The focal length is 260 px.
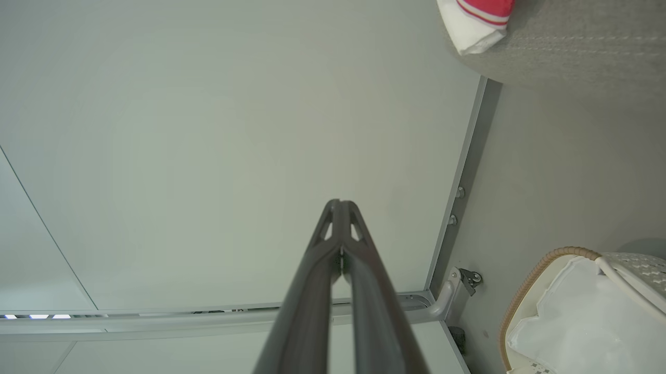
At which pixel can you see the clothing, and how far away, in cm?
(471,26), 20.1 cm

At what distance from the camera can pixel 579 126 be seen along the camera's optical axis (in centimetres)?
44.4

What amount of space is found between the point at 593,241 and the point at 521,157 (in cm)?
22.6

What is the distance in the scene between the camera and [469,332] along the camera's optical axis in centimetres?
78.8

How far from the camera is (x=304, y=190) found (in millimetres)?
700

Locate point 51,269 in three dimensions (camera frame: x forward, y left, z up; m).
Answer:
(0.718, 0.846, -0.250)

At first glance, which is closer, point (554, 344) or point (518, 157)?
point (554, 344)

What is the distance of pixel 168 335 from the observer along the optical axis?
0.76 m

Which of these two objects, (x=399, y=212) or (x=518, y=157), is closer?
(x=518, y=157)

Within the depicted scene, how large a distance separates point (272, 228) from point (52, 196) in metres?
0.58

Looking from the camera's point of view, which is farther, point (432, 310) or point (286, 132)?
point (432, 310)

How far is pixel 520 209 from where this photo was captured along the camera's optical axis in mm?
586

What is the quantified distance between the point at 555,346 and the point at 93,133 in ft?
3.40

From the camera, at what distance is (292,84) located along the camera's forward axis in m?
0.57

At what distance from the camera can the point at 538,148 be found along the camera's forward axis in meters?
0.53

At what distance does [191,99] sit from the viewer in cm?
57.1

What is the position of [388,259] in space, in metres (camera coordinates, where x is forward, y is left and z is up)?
(0.846, -0.185, -0.244)

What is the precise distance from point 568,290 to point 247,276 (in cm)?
79.2
